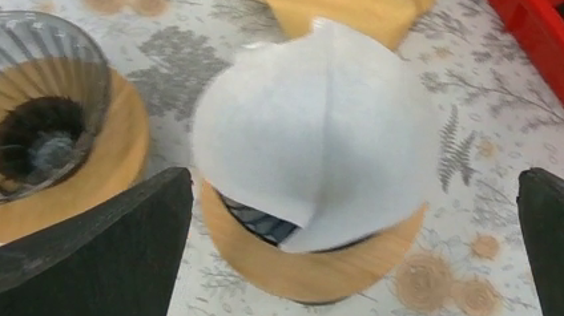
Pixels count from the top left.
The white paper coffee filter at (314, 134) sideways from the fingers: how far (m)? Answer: My estimate is 0.017 m left.
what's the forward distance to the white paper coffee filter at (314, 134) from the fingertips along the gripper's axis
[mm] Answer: 63 mm more.
